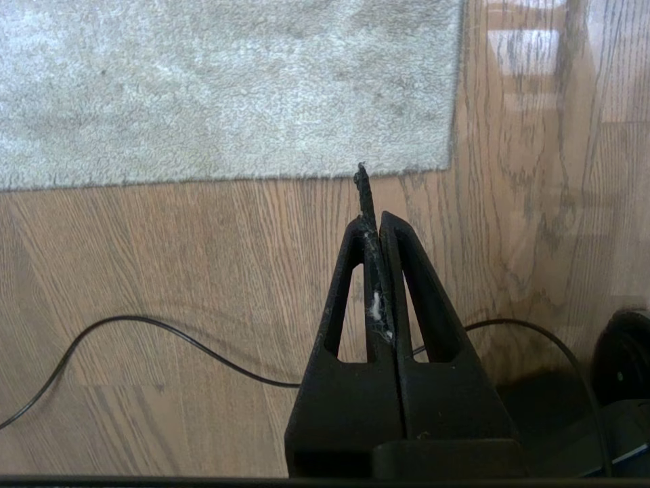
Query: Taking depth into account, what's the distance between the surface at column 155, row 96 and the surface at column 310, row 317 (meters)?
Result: 0.295m
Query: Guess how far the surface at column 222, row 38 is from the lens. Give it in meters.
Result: 0.409m
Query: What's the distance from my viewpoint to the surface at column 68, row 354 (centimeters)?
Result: 58.4cm
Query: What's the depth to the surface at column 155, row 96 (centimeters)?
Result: 43.5cm
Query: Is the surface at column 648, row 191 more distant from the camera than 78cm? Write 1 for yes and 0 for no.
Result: 0
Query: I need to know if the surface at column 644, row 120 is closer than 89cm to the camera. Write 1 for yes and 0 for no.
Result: 1
